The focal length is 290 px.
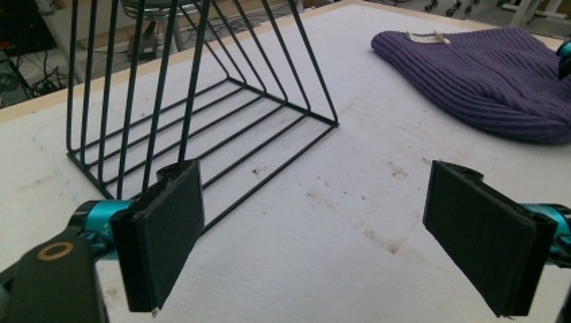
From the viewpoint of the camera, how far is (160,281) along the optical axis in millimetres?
71

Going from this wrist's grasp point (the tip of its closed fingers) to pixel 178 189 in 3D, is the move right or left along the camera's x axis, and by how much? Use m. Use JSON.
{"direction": "left", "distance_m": 0.041}

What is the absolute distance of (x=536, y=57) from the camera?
35.7 cm

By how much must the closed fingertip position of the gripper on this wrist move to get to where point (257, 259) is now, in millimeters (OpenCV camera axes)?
(-27, 54, 68)

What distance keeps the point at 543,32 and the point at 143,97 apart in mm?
2921

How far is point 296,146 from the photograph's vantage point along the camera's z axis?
0.265 metres

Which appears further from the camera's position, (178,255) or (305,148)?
(305,148)

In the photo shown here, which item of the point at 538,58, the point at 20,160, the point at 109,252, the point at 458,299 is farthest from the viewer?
the point at 538,58

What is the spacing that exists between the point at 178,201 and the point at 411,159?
218 millimetres

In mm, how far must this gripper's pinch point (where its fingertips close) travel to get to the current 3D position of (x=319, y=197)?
109

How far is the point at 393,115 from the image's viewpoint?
301 millimetres

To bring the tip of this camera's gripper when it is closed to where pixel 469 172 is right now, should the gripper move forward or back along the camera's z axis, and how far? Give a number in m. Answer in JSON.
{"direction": "back", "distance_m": 0.025}

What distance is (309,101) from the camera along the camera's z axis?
0.325 metres

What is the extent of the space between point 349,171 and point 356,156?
20mm

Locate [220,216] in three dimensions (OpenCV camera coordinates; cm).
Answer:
(-4.5, 3.9, 20.4)

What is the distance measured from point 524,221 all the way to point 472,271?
24mm

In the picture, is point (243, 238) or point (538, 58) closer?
point (243, 238)

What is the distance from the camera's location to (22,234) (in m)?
0.195

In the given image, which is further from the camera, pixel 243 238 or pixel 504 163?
pixel 504 163

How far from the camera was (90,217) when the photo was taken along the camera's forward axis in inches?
3.00

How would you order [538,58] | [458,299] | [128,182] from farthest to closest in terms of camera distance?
[538,58], [128,182], [458,299]

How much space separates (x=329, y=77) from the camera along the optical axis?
36.9cm

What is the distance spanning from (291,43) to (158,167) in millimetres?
310

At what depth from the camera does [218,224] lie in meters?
0.201

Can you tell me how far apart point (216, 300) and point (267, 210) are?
0.069 metres

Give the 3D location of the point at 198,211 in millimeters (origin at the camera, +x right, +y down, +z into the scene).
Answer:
(-29, 17, 98)

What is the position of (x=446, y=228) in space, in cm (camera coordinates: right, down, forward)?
(5.1, 2.1, 9.1)
